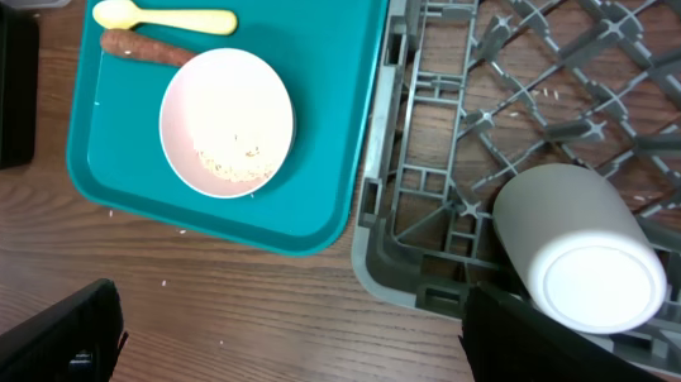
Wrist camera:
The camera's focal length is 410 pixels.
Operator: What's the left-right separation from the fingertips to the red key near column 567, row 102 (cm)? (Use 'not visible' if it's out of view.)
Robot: not visible
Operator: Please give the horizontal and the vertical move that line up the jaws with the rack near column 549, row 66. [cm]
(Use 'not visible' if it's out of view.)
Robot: 18.8 to the right, 0.5 up
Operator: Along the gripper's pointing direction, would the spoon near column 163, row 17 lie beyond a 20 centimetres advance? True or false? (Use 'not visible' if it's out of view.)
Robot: true
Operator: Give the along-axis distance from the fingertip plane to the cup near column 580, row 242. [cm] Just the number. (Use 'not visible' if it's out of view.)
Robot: 9.0
